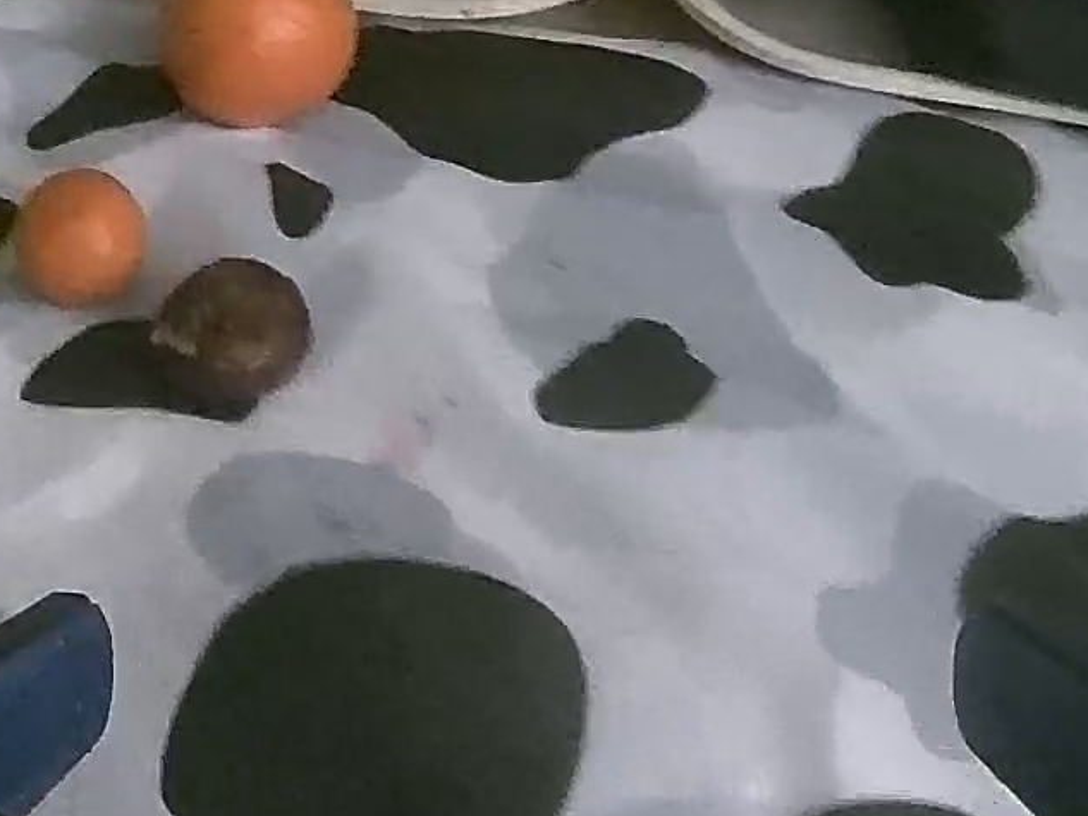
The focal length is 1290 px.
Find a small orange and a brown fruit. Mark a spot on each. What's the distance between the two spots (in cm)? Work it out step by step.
Small orange: at (81, 227), depth ≈ 26.9 cm
Brown fruit: at (232, 328), depth ≈ 25.7 cm
Offset across the image ≈ 4.4 cm
Depth offset = 26.9 - 25.7 = 1.2 cm
Distance = √(offset across the image² + depth offset²) = √(4.4² + 1.2²) = 4.6 cm
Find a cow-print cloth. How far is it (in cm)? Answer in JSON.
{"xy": [557, 622], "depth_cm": 22.9}
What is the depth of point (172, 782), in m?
0.200
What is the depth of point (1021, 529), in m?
0.247
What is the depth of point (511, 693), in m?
0.218
